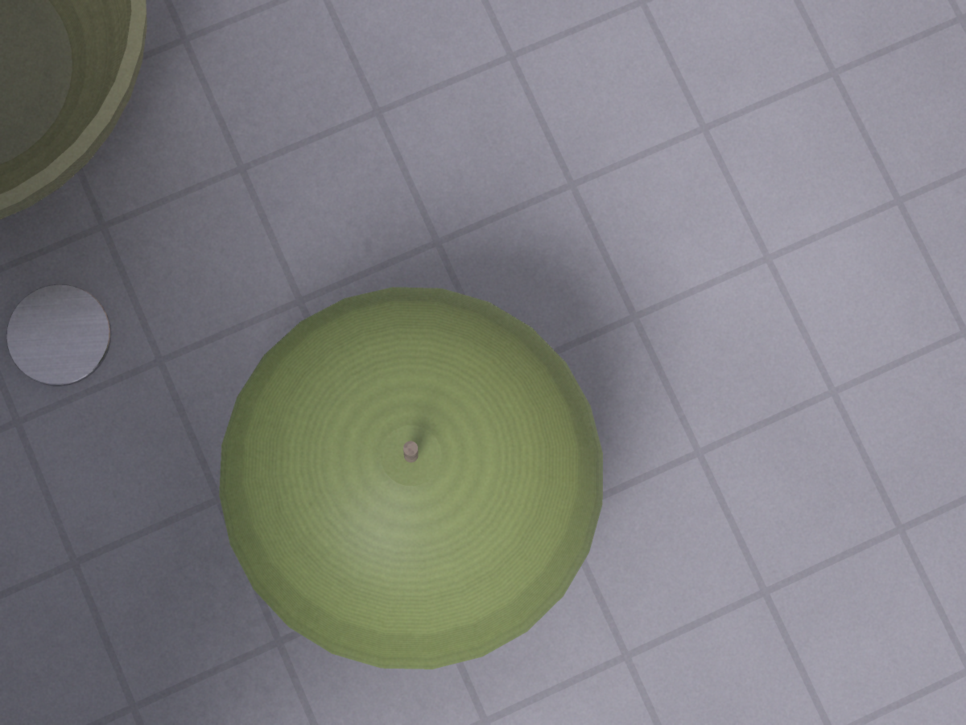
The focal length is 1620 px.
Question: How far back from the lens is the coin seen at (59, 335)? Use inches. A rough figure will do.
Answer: about 14 inches

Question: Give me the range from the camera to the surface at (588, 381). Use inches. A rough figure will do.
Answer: about 14 inches

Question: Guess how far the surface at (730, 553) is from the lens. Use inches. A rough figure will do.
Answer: about 14 inches

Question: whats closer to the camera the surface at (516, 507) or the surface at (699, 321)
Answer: the surface at (516, 507)

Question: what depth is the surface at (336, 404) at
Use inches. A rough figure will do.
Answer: about 11 inches

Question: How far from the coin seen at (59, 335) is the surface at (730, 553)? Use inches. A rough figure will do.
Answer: about 6 inches

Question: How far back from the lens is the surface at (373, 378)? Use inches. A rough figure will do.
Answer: about 11 inches

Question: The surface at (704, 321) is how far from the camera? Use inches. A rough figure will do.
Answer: about 14 inches

